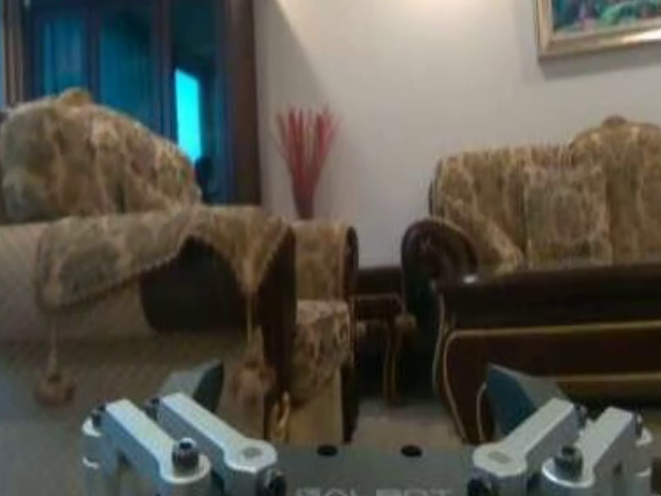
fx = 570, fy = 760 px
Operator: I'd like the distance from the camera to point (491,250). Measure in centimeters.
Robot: About 258.0 centimeters.
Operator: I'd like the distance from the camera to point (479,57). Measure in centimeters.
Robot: About 339.6 centimeters.
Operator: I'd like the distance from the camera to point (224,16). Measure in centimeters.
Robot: About 339.6 centimeters.
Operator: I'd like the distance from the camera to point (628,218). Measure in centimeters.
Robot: About 288.7 centimeters.
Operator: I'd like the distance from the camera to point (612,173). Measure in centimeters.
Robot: About 294.8 centimeters.
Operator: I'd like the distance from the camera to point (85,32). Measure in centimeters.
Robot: About 363.3 centimeters.
